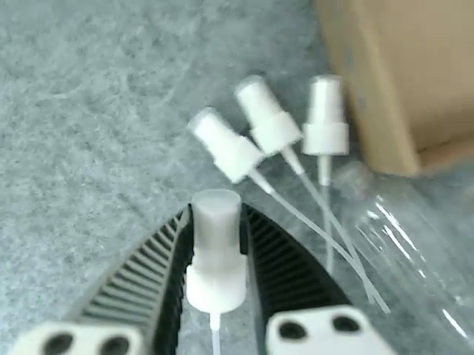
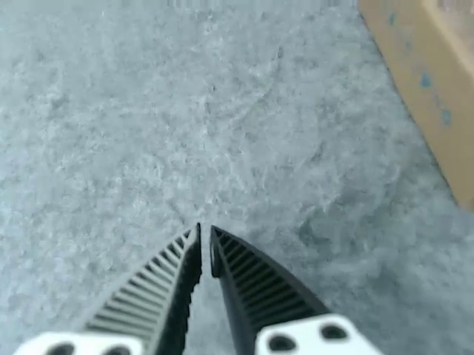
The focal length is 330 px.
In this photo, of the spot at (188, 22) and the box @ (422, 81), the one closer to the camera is the box @ (422, 81).
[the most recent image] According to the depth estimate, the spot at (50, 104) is 10 inches from the camera.
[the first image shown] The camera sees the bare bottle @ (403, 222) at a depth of 8 inches.
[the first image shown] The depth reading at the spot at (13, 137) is 8 inches.
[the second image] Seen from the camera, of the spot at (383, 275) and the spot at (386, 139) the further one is the spot at (386, 139).
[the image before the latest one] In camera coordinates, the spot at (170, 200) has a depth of 8 inches.
